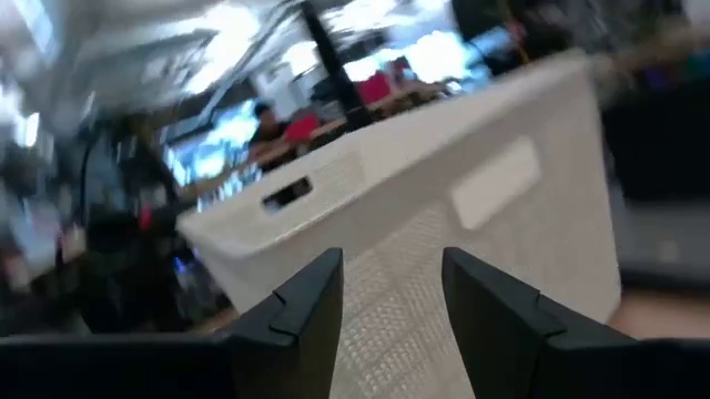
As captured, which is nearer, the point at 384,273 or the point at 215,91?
the point at 384,273

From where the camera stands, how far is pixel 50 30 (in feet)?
10.99

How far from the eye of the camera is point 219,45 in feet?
13.03

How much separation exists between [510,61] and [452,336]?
8.276ft

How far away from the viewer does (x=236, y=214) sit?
48.1 cm

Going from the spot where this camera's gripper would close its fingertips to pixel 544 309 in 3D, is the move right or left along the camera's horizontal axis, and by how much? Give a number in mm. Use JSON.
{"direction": "right", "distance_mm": 25}

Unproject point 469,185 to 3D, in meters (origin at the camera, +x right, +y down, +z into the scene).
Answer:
(0.063, -0.009, 0.201)

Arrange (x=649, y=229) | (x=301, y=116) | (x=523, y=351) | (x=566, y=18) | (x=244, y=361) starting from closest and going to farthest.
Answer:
(x=244, y=361) < (x=523, y=351) < (x=649, y=229) < (x=566, y=18) < (x=301, y=116)

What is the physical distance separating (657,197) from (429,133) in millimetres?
1833

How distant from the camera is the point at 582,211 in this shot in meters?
0.27

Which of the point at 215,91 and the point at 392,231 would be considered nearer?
the point at 392,231

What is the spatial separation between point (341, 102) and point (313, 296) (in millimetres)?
1931

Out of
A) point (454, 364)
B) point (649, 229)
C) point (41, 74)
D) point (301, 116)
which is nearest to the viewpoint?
point (454, 364)

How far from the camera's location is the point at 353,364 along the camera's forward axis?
168 millimetres

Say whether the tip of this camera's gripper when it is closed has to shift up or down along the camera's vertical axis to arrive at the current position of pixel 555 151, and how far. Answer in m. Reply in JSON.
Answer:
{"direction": "up", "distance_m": 0.053}

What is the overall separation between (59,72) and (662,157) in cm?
474.1

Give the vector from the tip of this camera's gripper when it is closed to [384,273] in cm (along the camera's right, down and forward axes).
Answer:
(0.3, 1.6, 6.2)

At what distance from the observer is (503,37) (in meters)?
2.27

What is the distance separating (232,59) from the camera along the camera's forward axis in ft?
13.15

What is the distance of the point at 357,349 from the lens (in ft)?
0.55

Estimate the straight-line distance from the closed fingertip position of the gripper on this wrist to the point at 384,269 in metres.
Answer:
0.06

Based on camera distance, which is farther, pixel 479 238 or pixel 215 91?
pixel 215 91

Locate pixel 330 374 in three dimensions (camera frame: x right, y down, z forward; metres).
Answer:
(-0.006, 0.042, 0.087)

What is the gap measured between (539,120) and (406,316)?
0.15 meters

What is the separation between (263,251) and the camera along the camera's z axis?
143mm

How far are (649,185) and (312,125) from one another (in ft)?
6.93

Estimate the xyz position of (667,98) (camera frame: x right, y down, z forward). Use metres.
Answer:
(1.326, -0.441, 1.515)
